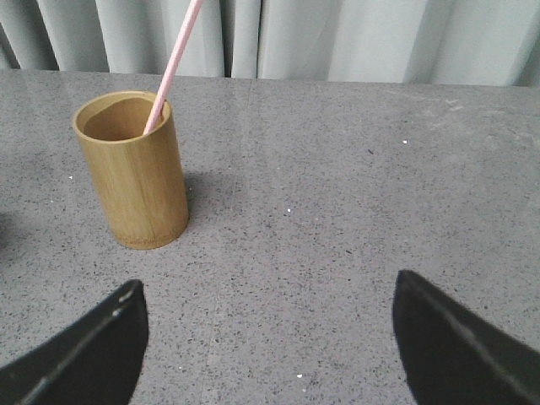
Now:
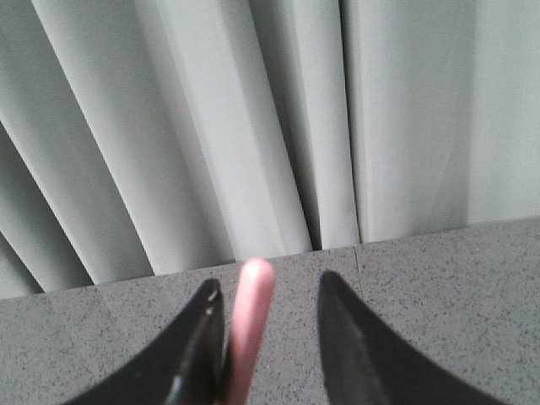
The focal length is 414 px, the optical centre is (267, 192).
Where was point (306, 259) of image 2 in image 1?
[219, 80]
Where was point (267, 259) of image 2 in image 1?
[192, 76]
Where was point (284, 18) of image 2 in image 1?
out of view
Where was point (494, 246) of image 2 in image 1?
[329, 91]
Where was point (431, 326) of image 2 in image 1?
[279, 118]
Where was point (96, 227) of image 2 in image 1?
[70, 24]
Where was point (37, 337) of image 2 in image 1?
[22, 89]
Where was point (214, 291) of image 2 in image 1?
on the gripper
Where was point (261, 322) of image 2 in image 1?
[193, 16]
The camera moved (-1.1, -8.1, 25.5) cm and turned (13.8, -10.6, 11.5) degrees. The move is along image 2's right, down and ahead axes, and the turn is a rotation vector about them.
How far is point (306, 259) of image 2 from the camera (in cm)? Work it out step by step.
In image 1: (219, 80)
Lens distortion: small
Corrected for the turn = (219, 80) rotated by (-13.8, 10.6, -11.5) degrees = (285, 186)
Disparity in y = 186 - 259 = -73 px
Pixels from centre = 186 - 192 = -6 px
Depth = (focal length * move down - pixels from centre * move ahead) / disparity = (414 * (-8.1) - (-6) * 25.5) / (-73) = (-3353.4 - (-153)) / (-73) = -3200.4 / (-73) = 43.8 cm
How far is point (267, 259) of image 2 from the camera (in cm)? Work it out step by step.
In image 1: (192, 76)
Lens distortion: small
Corrected for the turn = (192, 76) rotated by (-13.8, 10.6, -11.5) degrees = (260, 188)
Disparity in y = 188 - 259 = -71 px
Pixels from centre = 188 - 192 = -4 px
Depth = (focal length * move down - pixels from centre * move ahead) / disparity = (414 * (-8.1) - (-4) * 25.5) / (-71) = (-3353.4 - (-102)) / (-71) = -3251.4 / (-71) = 45.8 cm
